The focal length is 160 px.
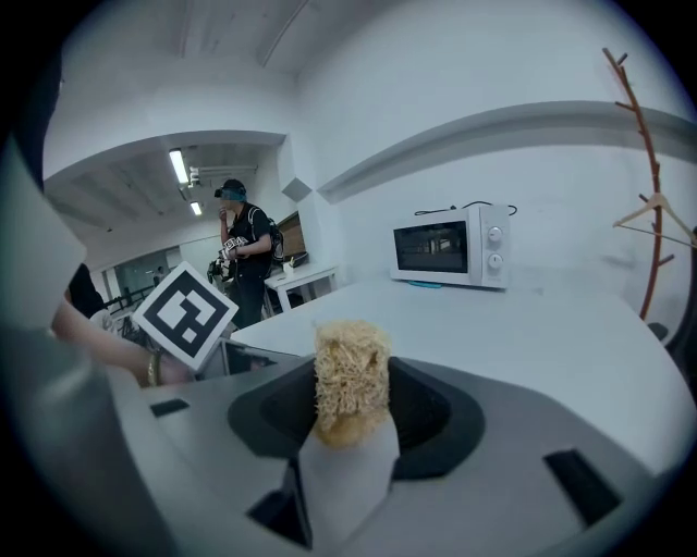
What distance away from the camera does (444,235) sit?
18.90 inches

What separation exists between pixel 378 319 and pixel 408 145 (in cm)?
101.2

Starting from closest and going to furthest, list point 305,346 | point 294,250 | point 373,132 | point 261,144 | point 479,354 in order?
point 479,354 < point 305,346 < point 373,132 < point 261,144 < point 294,250

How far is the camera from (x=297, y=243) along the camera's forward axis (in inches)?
89.67

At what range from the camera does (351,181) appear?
1.305m

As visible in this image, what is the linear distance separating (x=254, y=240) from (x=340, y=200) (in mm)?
850

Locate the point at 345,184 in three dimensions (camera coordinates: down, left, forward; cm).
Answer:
(-83.0, 7.6, 136.3)

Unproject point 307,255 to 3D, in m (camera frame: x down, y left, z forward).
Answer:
(-0.248, 0.535, 1.839)

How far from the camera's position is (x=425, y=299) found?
474 millimetres

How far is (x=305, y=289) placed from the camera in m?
2.043

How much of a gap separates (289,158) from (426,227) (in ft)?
5.125

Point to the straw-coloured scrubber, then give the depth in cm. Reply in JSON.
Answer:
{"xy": [352, 374], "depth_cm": 8.4}

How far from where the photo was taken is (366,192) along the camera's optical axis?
123.0 centimetres

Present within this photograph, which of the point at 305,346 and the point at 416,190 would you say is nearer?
the point at 305,346

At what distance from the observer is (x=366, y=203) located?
4.148 ft

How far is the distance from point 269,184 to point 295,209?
3.549 ft

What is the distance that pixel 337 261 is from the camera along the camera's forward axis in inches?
65.74

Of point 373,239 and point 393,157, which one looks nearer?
point 393,157
